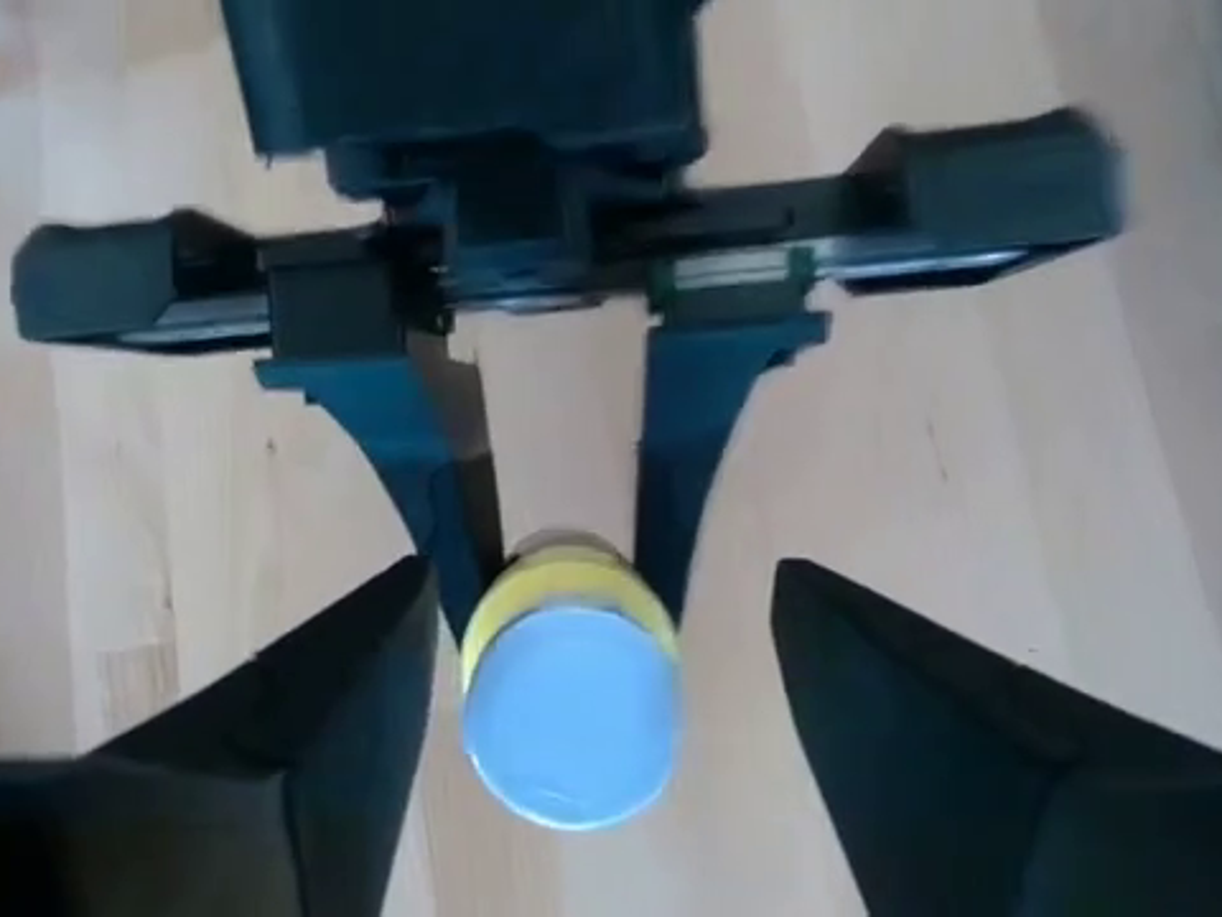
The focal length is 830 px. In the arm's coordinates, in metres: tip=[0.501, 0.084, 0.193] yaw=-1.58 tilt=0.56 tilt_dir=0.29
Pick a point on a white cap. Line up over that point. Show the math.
White cap: pixel (571, 714)
Spot straight below the gripper: (615, 594)
Offset right in the picture ≈ -0.005 m
Offset up in the picture ≈ -0.014 m
Picture right, in the arm's axes = (cos(yaw), sin(yaw)) = (cos(-1.58), sin(-1.58)) = (-0.009, -1.000)
Picture up, in the arm's axes = (-sin(yaw), cos(yaw)) = (1.000, -0.009)
Move = offset right · picture right + offset up · picture up = -0.005 · (-0.009, -1.000) + (-0.014) · (1.000, -0.009) = (-0.014, 0.005) m
Target = tip + move = (0.501, 0.084) + (-0.014, 0.005) = (0.487, 0.089) m
Length of the move = √((-0.014)² + 0.005²) = 0.015 m
Lined up to begin with (within 0.02 m)? 0.015 < 0.02, so yes
